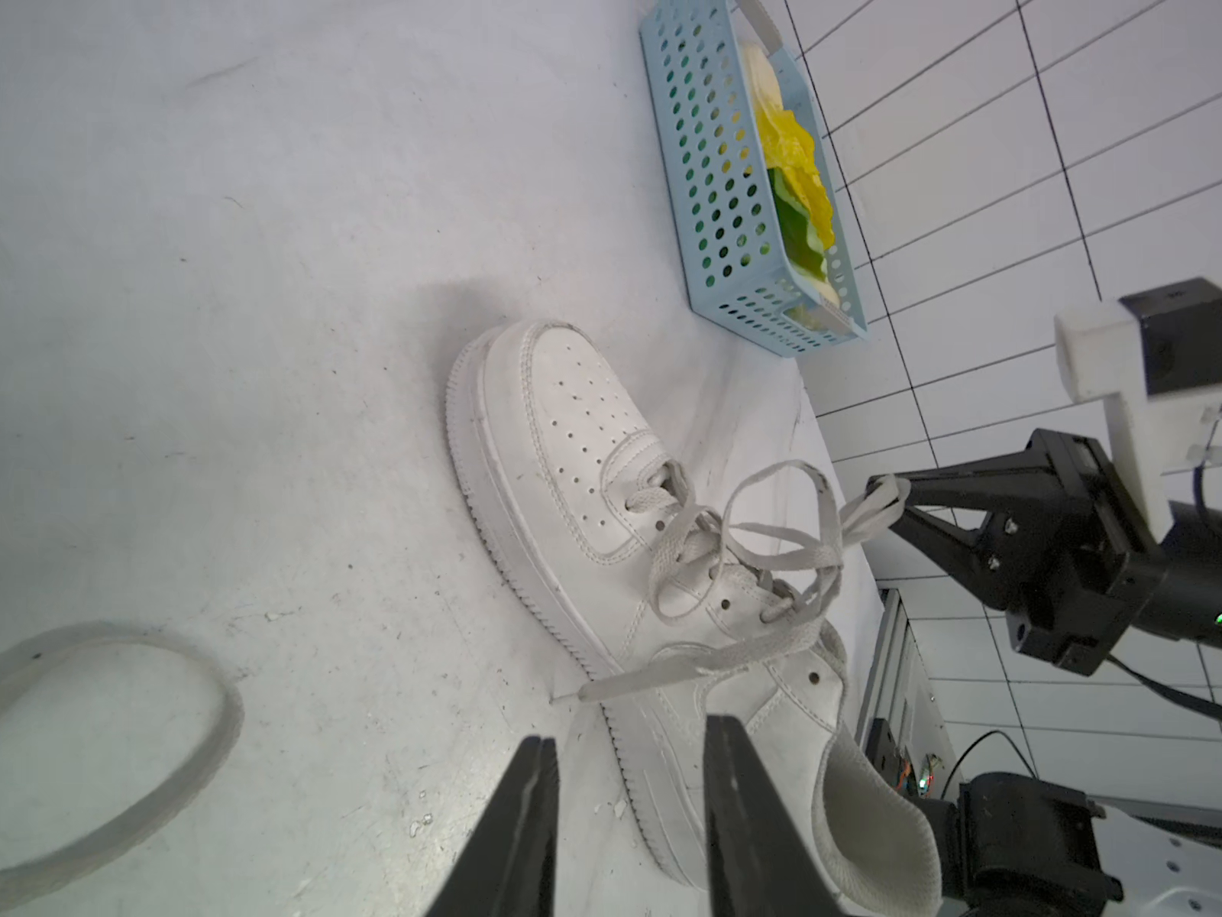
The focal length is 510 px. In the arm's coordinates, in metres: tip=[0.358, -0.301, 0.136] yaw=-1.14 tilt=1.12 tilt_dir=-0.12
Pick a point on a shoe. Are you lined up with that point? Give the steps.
Shoe: pixel (690, 635)
Where the gripper would land, going straight down: (343, 728)
Gap right in the picture ~ 0.099 m
Gap up in the picture ~ 0.029 m
Picture right, in the arm's axes = (cos(yaw), sin(yaw)) = (cos(-1.14), sin(-1.14)) = (0.418, -0.909)
Picture up, in the arm's axes = (-sin(yaw), cos(yaw)) = (0.909, 0.418)
Move = gap right * picture right + gap up * picture up = 0.099 * (0.418, -0.909) + 0.029 * (0.909, 0.418) = (0.068, -0.078) m
Target = tip + move = (0.358, -0.301) + (0.068, -0.078) = (0.426, -0.379) m
Distance to move = sqrt(0.068**2 + (-0.078)**2) = 0.103 m
Lined up (within 0.02 m)? 0.103 >= 0.02, so no
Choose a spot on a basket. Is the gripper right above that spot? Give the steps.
Basket: pixel (746, 288)
Where the gripper would land, going straight down: (343, 728)
Gap right in the picture ~ 0.214 m
Gap up in the picture ~ 0.265 m
Picture right, in the arm's axes = (cos(yaw), sin(yaw)) = (cos(-1.14), sin(-1.14)) = (0.418, -0.909)
Picture up, in the arm's axes = (-sin(yaw), cos(yaw)) = (0.909, 0.418)
Move = gap right * picture right + gap up * picture up = 0.214 * (0.418, -0.909) + 0.265 * (0.909, 0.418) = (0.330, -0.084) m
Target = tip + move = (0.358, -0.301) + (0.330, -0.084) = (0.688, -0.385) m
Distance to move = sqrt(0.330**2 + (-0.084)**2) = 0.341 m
Lined up (within 0.02 m)? 0.341 >= 0.02, so no
